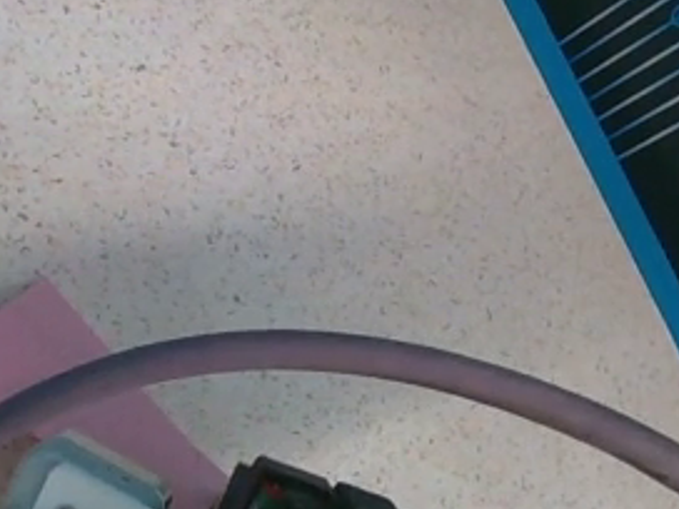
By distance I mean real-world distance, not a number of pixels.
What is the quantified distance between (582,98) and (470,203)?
0.25 metres

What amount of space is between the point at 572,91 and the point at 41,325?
1.904ft

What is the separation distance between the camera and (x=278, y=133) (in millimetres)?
537

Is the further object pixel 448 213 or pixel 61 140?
pixel 448 213

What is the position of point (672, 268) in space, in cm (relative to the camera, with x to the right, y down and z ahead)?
(26.4, 1.0, 81.4)

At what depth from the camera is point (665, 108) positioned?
2.644 feet

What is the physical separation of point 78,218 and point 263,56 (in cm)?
18.4

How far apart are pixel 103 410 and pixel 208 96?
20.1cm

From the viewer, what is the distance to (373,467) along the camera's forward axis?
478 millimetres

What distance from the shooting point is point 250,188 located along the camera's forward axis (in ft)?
1.65

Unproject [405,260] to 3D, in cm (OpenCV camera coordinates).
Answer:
(3.6, 0.3, 56.5)

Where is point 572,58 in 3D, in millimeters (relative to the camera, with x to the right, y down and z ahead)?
(196, -167, 851)

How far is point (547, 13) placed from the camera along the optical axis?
33.95 inches

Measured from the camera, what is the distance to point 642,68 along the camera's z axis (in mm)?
814

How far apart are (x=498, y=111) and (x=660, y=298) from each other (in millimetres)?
198

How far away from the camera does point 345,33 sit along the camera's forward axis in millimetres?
626

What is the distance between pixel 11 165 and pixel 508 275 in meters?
0.34

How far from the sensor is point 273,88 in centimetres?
55.2

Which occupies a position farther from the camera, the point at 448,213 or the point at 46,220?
the point at 448,213

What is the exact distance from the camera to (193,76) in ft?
1.67
